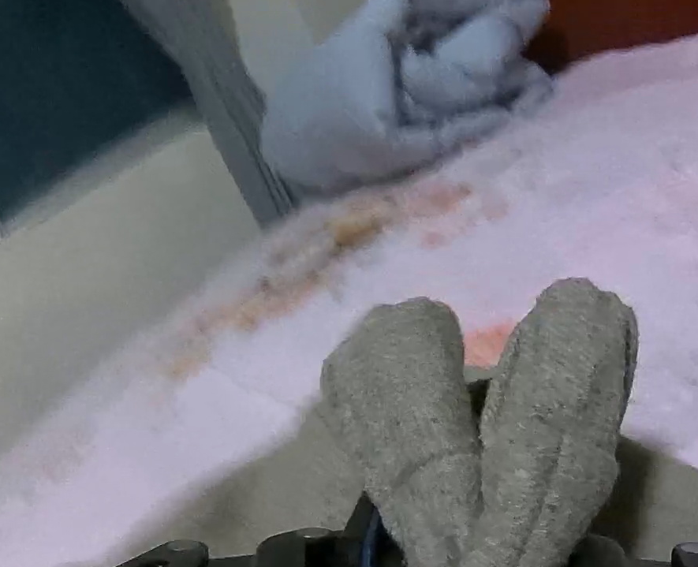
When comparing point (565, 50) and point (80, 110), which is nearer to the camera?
point (565, 50)

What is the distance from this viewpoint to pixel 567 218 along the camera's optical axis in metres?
0.47

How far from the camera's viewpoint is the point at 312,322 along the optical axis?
1.984ft

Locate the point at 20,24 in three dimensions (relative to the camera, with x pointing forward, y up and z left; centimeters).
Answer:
(161.9, 89.8, 112.8)

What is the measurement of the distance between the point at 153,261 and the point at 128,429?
1154 mm

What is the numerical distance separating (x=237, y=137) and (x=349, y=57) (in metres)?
0.95

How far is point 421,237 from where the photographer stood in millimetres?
656

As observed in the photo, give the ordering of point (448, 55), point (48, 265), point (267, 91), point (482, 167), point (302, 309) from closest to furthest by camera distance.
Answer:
point (302, 309) < point (482, 167) < point (448, 55) < point (48, 265) < point (267, 91)

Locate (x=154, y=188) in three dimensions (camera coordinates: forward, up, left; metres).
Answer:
(1.783, 0.312, 0.617)

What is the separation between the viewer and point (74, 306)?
1644mm

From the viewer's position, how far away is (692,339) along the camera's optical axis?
250 mm

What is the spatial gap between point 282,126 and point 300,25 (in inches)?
36.76

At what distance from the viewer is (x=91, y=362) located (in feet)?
5.40

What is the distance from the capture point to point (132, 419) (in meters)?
0.72

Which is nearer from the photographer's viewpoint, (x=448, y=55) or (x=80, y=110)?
(x=448, y=55)

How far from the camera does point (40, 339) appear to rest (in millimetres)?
1589

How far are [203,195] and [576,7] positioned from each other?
1.24 meters
